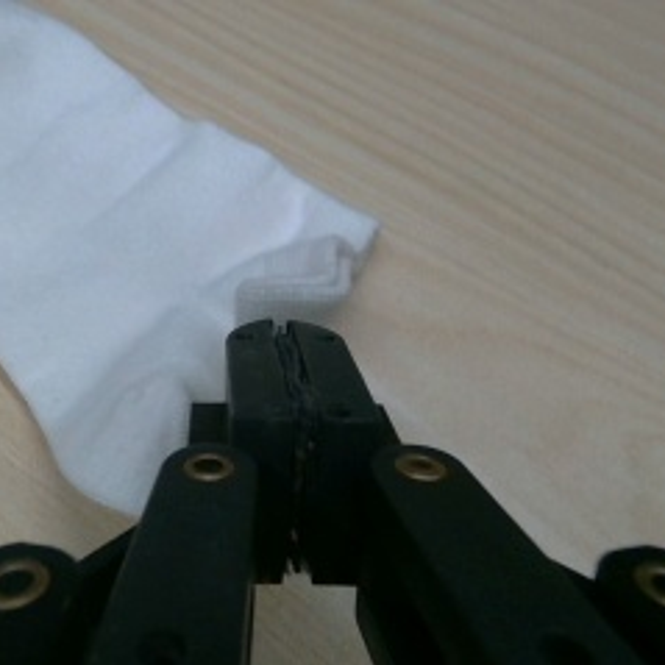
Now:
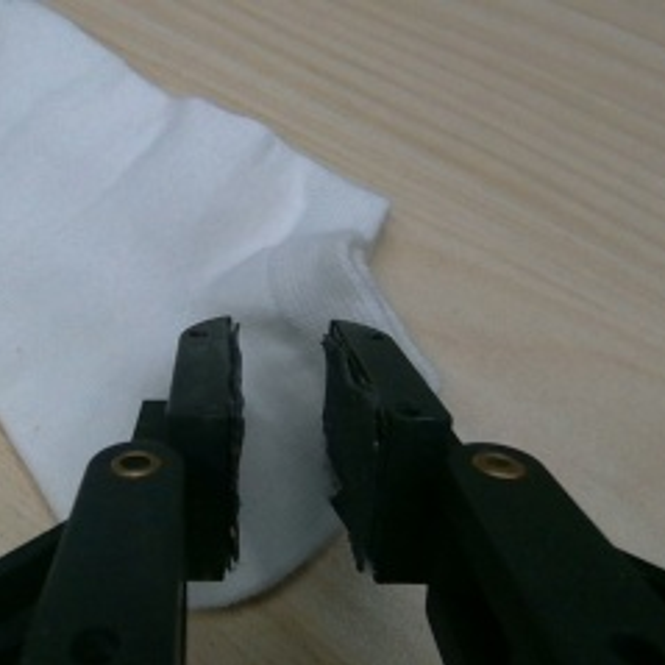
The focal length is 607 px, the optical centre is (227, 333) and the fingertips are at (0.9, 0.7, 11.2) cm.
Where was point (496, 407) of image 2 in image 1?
[430, 382]
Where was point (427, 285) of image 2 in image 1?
[376, 276]
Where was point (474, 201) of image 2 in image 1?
[421, 204]
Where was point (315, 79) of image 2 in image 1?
[286, 91]
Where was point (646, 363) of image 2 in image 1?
[560, 347]
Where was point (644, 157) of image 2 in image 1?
[570, 169]
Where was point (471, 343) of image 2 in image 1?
[412, 327]
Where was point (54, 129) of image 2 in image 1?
[75, 140]
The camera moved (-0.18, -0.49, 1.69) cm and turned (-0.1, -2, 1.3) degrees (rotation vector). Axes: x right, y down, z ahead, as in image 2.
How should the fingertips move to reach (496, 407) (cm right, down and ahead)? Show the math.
In image 1: (430, 382)
Lens distortion: small
Corrected for the turn = (430, 382) rotated by (0.1, 2, -1.3) degrees = (455, 377)
Parallax in x = 455 - 496 = -41 px
Pixels from centre = 455 - 227 = 228 px
Depth = (focal length * move right - pixels from centre * move ahead) / parallax = (607 * (-0.18) - 228 * 1.69) / (-41) = (-109.26 - 385.32) / (-41) = -494.58 / (-41) = 12.1 cm
Right of the camera = (x - centre x) * depth / focal length = (496 - 227) * 12.1 / 607 = 5.4 cm
Down from the camera = (y - centre y) * depth / focal length = (407 - 333) * 12.1 / 607 = 1.5 cm
From the fingertips = (right, down, depth) - fingertips = (5.4, 1.5, 12.1) - (0.9, 0.7, 11.2) = (4.5, 0.8, 0.9) cm
Between the fingers? maybe
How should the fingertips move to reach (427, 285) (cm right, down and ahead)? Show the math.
In image 1: (376, 276)
Lens distortion: small
Corrected for the turn = (376, 276) rotated by (0.1, 2, -1.3) degrees = (397, 271)
Parallax in x = 397 - 427 = -30 px
Pixels from centre = 397 - 227 = 170 px
Depth = (focal length * move right - pixels from centre * move ahead) / parallax = (607 * (-0.18) - 170 * 1.69) / (-30) = (-109.26 - 287.3) / (-30) = -396.56 / (-30) = 13.2 cm
Right of the camera = (x - centre x) * depth / focal length = (427 - 227) * 13.2 / 607 = 4.3 cm
Down from the camera = (y - centre y) * depth / focal length = (285 - 333) * 13.2 / 607 = -1.0 cm
From the fingertips = (right, down, depth) - fingertips = (4.3, -1.0, 13.2) - (0.9, 0.7, 11.2) = (3.4, -1.7, 2.0) cm
Between the fingers? no
